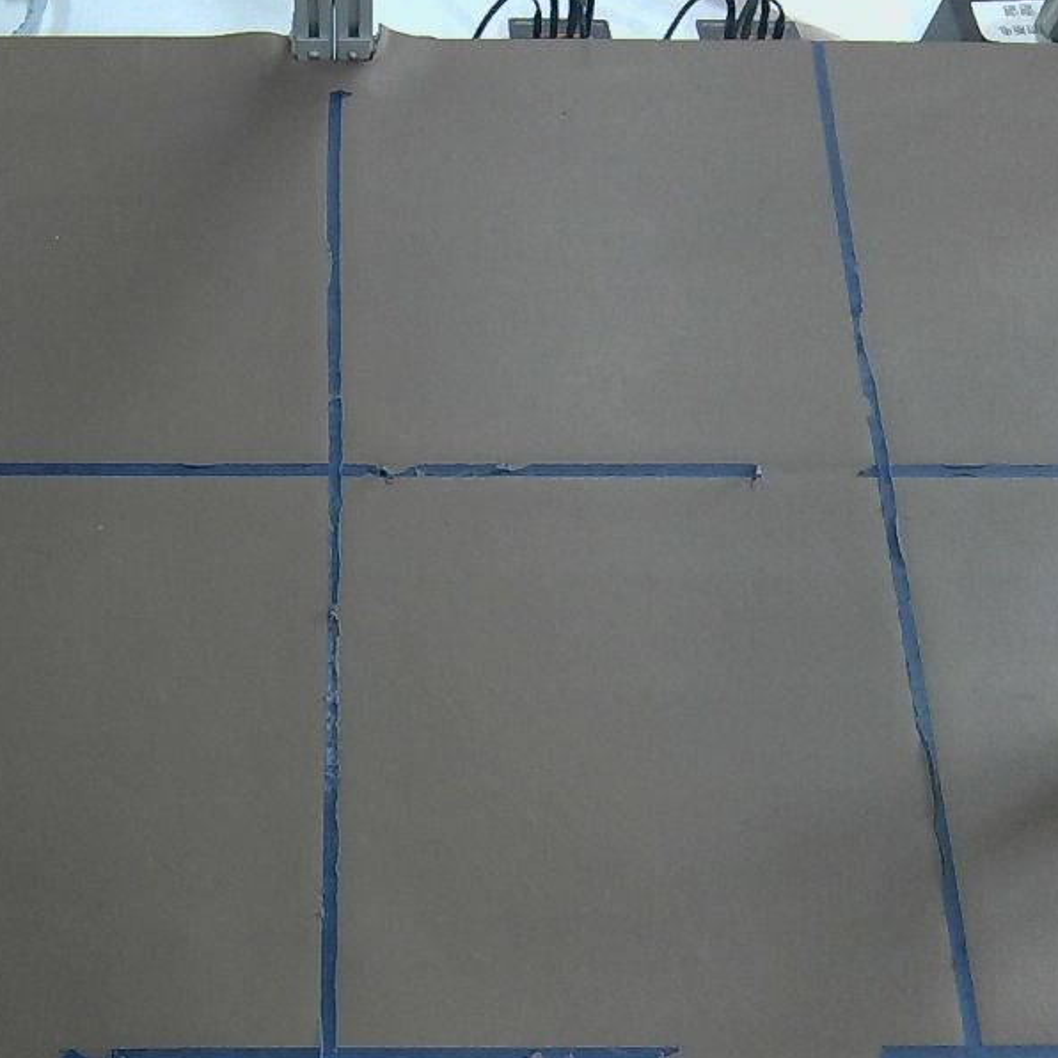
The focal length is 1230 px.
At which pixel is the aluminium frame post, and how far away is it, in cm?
(332, 20), 99.2 cm
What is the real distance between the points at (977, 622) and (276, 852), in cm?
51.0
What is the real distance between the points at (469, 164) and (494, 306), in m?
0.14
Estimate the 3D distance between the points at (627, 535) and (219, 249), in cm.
38.6
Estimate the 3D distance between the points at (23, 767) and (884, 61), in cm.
89.8
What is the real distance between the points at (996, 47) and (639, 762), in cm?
71.0
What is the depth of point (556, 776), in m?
0.82
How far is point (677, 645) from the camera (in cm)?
85.3
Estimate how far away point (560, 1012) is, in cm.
76.7
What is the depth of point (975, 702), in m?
0.84
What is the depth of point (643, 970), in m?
0.78
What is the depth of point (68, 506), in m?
0.89
